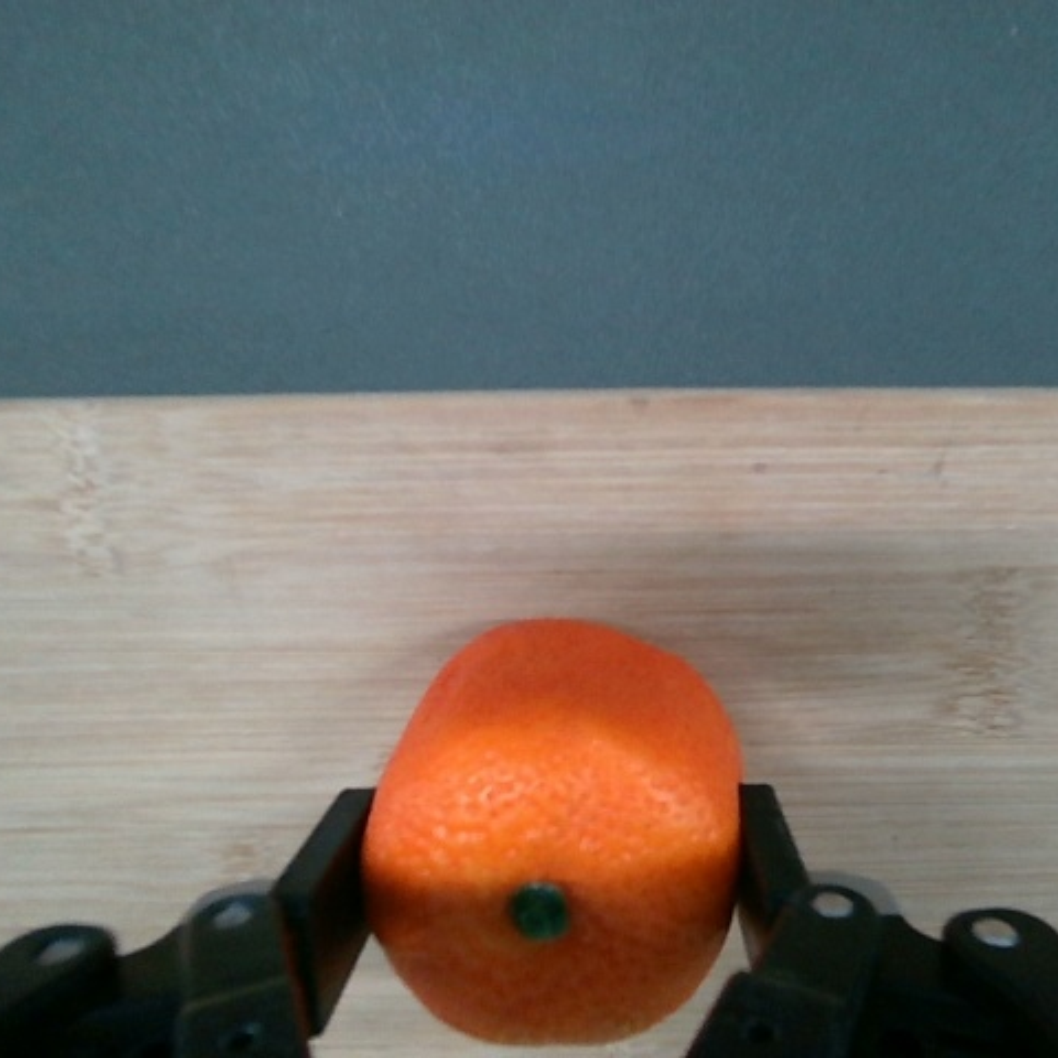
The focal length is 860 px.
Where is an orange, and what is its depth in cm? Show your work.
Location: (549, 825)
Edge pixels: (367, 828), (739, 836)
Apparent span = √((739 − 367)² + (836 − 828)²) = 372 px
Actual span ≈ 5.9 cm
Depth = focal length × actual span ÷ apparent span = 860 × 5.9 ÷ 372 = 13.6 cm
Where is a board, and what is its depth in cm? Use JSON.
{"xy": [895, 571], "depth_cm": 17.2}
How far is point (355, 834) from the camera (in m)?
0.140
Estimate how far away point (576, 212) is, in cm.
17.1
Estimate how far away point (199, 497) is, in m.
0.170
